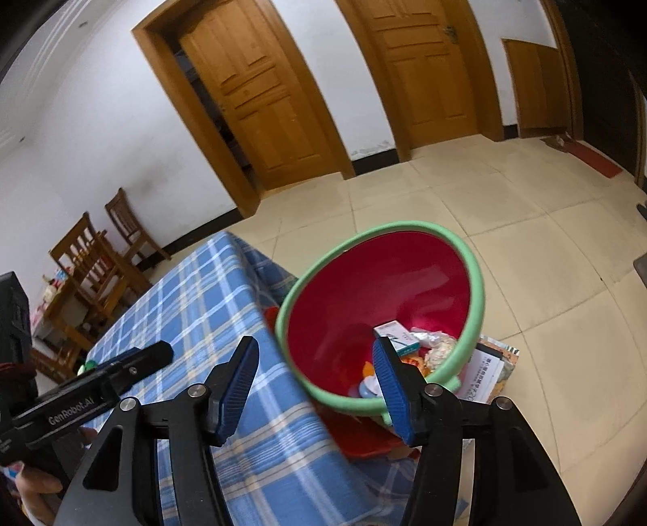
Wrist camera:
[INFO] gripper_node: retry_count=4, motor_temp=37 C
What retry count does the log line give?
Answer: 4 retries
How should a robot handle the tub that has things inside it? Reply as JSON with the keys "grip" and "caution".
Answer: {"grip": "hold it firmly by the rim", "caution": "keep it upright so the contents don't spill out"}
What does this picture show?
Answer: A green tub with a dark red inside holds a few small packages beside a table with a blue checked cloth, in a tiled room with wooden doors and chairs, with black gripper parts in the foreground.
Depth reading at the point at pixel column 396, row 334?
Answer: 0.428 m
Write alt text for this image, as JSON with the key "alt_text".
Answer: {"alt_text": "Tilted view of a tiled room with wooden doors, a blue plaid tablecloth, and a green and red tub holding small packages, seen past black grippers with blue pads."}
